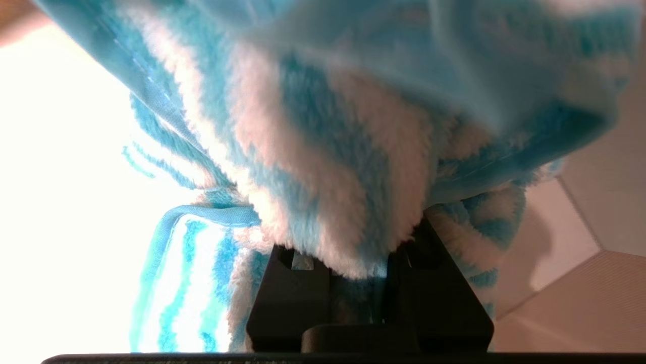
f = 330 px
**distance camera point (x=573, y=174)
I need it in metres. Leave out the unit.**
0.204

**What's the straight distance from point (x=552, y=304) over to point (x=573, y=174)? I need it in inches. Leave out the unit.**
3.3

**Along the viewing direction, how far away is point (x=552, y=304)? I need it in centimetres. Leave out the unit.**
20.4

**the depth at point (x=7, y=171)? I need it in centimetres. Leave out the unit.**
22.2

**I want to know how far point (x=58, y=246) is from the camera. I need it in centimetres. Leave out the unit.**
21.9

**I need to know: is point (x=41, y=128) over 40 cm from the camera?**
No.

